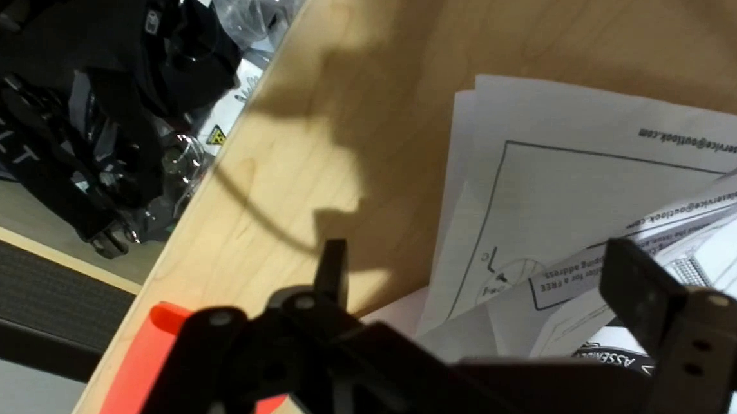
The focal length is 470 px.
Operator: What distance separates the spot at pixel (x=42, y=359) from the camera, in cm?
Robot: 125 centimeters
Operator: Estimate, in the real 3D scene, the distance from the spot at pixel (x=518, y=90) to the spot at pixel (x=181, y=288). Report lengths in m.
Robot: 0.19 meters
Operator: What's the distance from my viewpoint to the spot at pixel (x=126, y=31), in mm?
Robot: 353 millimeters
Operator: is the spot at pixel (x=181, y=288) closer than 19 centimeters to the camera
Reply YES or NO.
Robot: NO
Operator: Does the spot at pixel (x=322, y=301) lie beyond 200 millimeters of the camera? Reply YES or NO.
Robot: NO
